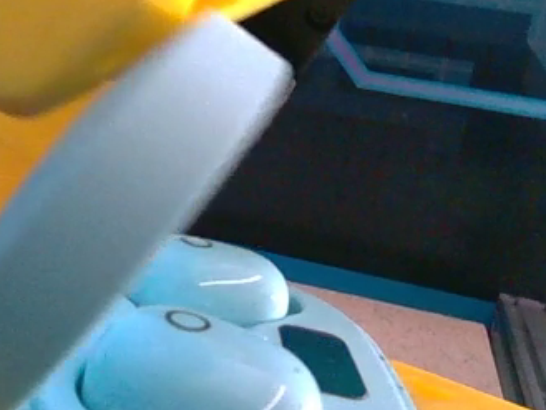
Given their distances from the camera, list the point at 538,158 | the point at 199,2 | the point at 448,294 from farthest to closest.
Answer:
the point at 448,294 → the point at 538,158 → the point at 199,2

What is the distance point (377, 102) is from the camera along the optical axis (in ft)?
2.177

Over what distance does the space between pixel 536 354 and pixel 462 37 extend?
0.991 feet

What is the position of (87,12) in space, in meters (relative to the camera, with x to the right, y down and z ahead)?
(-0.018, -0.019, 0.061)

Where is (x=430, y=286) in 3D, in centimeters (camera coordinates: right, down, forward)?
(16.9, 8.7, 72.8)

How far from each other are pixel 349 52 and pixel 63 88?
611 mm

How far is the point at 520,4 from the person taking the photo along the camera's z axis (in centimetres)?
60.9

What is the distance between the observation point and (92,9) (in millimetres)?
61

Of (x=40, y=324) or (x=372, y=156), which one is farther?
(x=372, y=156)

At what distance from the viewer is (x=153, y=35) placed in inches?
2.57

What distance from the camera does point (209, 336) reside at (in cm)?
6.2

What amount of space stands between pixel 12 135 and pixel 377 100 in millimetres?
582

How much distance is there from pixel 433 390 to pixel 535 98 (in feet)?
2.025

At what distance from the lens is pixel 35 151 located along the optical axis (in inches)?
4.29

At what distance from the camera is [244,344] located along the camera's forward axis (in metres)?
0.061

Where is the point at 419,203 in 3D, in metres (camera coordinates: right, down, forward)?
(0.151, -0.003, 0.696)

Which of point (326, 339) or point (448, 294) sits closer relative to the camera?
point (326, 339)

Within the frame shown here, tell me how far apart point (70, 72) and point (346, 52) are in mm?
611

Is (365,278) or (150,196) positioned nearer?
(150,196)

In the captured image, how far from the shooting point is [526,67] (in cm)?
62.8

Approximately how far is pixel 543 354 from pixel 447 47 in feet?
0.981

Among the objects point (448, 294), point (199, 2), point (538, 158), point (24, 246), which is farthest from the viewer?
point (448, 294)

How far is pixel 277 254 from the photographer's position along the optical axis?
2.452ft
